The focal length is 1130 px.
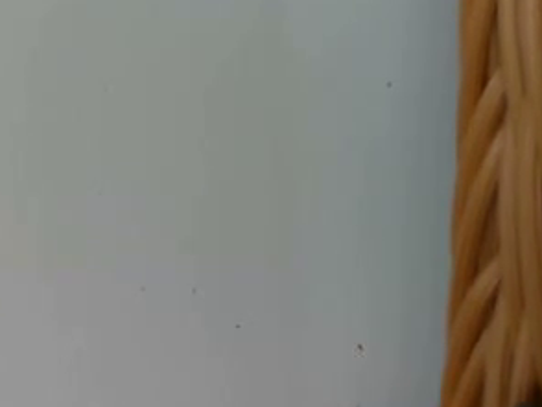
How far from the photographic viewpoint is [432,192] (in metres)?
0.278

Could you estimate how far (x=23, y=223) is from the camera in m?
0.218

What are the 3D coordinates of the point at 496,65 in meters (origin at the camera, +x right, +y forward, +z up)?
(0.031, 0.159, 0.019)

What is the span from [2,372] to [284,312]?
0.218ft

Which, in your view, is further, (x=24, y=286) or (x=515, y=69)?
(x=24, y=286)

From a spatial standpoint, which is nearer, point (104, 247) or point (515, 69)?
point (515, 69)

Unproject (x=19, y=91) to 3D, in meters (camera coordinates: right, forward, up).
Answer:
(-0.048, 0.215, 0.022)

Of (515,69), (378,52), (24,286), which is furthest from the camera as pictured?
(378,52)

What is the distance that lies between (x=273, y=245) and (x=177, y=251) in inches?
0.96

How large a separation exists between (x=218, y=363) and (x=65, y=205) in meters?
0.051

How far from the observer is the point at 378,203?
26.8 cm

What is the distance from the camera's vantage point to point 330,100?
10.13 inches

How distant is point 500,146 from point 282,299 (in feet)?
0.350

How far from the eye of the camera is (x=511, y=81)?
0.152 meters

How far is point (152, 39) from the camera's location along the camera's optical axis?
230 mm

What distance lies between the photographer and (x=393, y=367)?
10.78 inches

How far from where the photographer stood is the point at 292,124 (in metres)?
0.252

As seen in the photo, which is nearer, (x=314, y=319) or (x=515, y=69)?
(x=515, y=69)

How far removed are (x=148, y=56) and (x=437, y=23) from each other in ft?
0.262

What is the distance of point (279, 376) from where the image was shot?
255 millimetres

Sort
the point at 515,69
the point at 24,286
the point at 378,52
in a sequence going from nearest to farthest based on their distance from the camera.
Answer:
1. the point at 515,69
2. the point at 24,286
3. the point at 378,52

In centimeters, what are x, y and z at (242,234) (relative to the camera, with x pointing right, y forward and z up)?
(-0.6, 24.7, -0.7)
